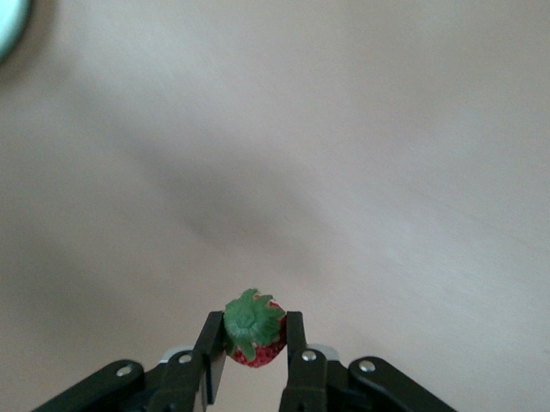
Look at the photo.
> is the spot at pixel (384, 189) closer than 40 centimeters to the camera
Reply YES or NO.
YES
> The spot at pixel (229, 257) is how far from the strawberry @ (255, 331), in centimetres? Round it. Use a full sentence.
The spot at pixel (229, 257) lies at a distance from the strawberry @ (255, 331) of about 17 centimeters.
